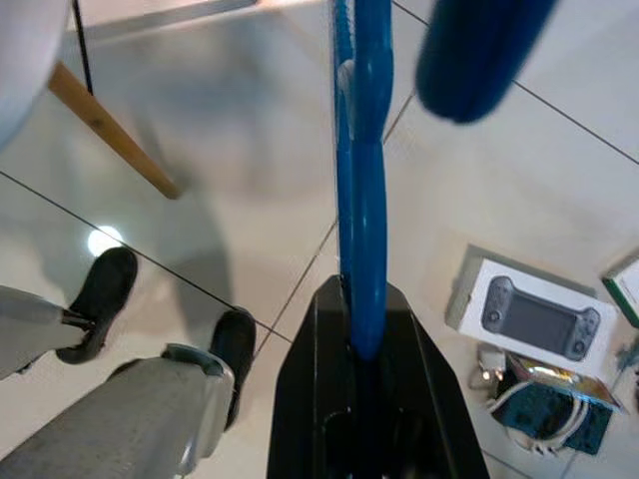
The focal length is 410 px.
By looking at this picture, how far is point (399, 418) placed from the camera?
2.50 inches

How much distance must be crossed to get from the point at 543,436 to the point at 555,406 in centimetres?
5.0

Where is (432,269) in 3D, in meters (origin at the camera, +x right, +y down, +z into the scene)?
(0.174, 0.058, 0.645)

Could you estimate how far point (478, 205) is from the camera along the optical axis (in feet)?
2.148

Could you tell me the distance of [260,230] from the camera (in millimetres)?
635

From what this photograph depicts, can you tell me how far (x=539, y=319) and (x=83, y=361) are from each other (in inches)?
26.79

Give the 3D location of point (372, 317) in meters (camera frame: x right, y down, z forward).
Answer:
(0.009, 0.014, 0.070)

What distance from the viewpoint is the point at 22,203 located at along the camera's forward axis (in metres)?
0.607

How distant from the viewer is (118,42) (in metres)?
0.595

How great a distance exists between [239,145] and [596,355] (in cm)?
63.3

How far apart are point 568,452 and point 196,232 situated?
0.696 m

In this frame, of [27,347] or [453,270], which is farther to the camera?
[453,270]

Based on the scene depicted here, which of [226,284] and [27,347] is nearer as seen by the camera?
[27,347]

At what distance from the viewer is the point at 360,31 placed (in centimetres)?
6.2

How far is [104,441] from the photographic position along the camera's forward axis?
19.6cm

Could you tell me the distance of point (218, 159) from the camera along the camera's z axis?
2.049ft
